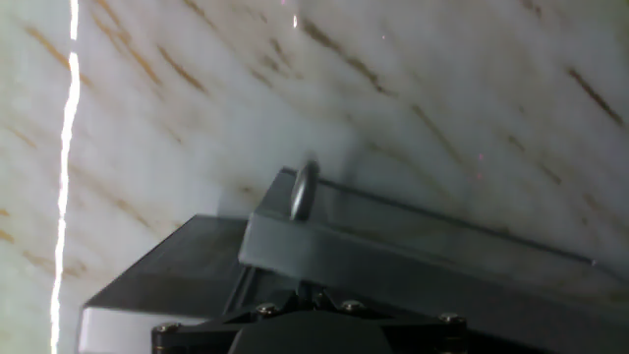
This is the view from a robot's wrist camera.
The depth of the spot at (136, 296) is 0.275 m.
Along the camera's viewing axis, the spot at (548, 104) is 0.503 m out.
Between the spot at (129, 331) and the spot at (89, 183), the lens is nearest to the spot at (129, 331).
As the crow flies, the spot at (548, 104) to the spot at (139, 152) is 0.465 m.
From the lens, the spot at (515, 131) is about 0.506 m away.
